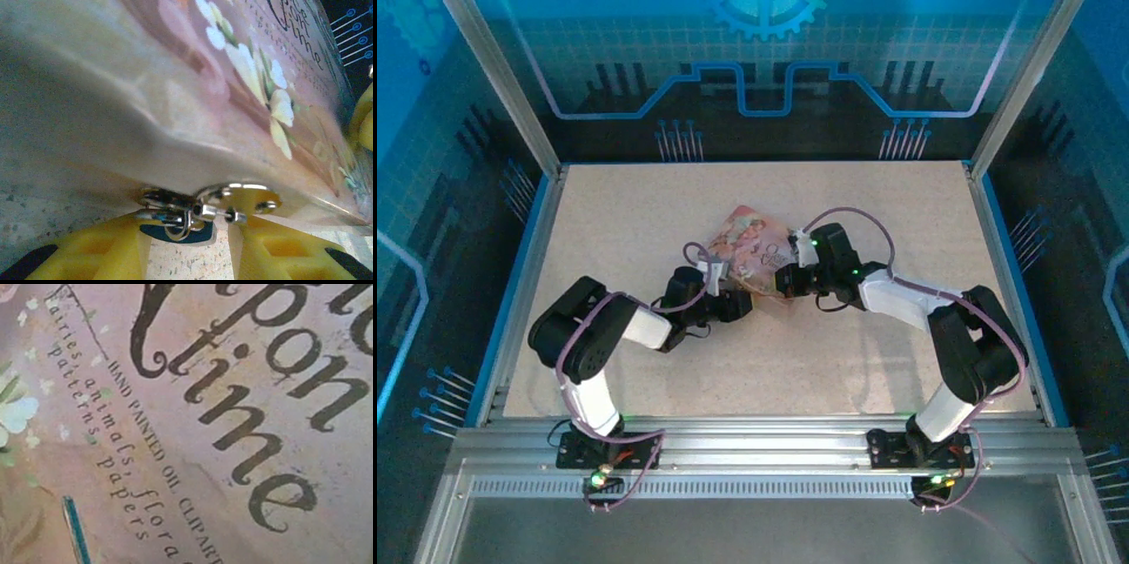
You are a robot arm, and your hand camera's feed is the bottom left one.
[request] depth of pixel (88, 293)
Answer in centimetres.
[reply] about 11.9 cm
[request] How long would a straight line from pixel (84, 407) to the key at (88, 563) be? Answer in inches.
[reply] about 1.2 in
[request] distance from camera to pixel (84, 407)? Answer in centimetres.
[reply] about 11.3 cm
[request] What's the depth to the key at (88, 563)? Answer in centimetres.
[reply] about 10.4 cm
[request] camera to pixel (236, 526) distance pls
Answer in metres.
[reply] about 0.093 m
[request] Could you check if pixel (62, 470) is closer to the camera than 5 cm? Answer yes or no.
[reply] no
